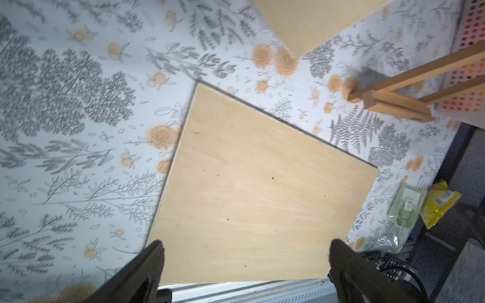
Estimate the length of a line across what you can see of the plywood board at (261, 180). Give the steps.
Real size ~ 30.1 cm
Edges: (213, 281), (289, 125)
Apparent size = sqrt((289 - 213)**2 + (281 - 125)**2) = 174 px
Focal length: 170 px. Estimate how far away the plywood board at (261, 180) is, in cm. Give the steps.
Depth = focal length * real size / apparent size = 170 * 30.1 / 174 = 29.4 cm
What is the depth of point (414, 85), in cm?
38.2
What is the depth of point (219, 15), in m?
0.210
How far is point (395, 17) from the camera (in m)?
0.310
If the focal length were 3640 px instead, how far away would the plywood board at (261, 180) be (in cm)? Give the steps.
Depth = focal length * real size / apparent size = 3640 * 30.1 / 174 = 629.7 cm
